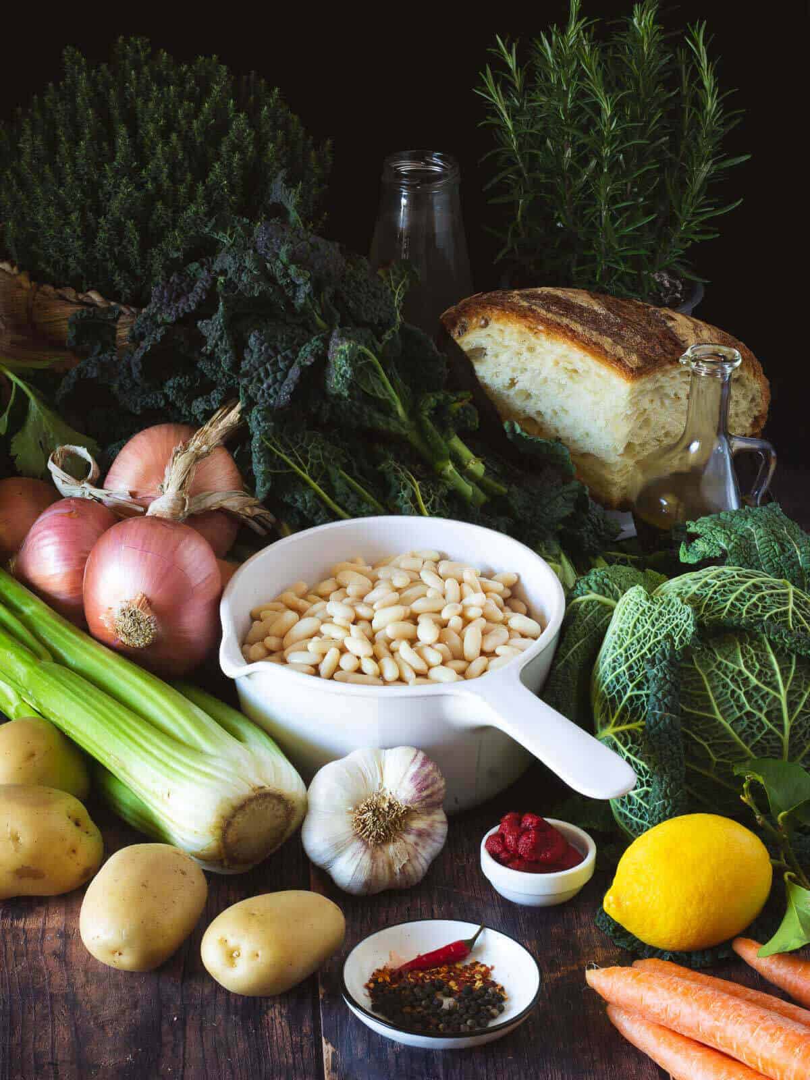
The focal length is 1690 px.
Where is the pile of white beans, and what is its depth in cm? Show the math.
Pixel: (395, 622)
Edges: (248, 631), (536, 620)
Apparent size = √((536 - 248)² + (631 - 620)²) = 288 px
Real size ≈ 14.6 cm
Depth = focal length × real size / apparent size = 1690 × 14.6 / 288 = 85.7 cm
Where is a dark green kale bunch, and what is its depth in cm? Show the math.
Pixel: (327, 391)
Edges: (84, 313), (611, 529)
Apparent size = √((611 - 84)² + (529 - 313)²) = 570 px
Real size ≈ 32.4 cm
Depth = focal length × real size / apparent size = 1690 × 32.4 / 570 = 96.1 cm
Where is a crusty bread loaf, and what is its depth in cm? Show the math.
Pixel: (597, 376)
Edges: (445, 327), (763, 424)
Apparent size = √((763 - 445)² + (424 - 327)²) = 332 px
Real size ≈ 20.6 cm
Depth = focal length × real size / apparent size = 1690 × 20.6 / 332 = 104.9 cm
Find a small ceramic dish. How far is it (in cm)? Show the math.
Pixel: (426, 941)
Edges: (345, 971), (539, 982)
Apparent size = √((539 - 345)² + (982 - 971)²) = 194 px
Real size ≈ 8.4 cm
Depth = focal length × real size / apparent size = 1690 × 8.4 / 194 = 73.2 cm
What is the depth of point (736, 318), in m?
1.37
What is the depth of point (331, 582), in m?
0.90
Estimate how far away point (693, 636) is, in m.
0.80
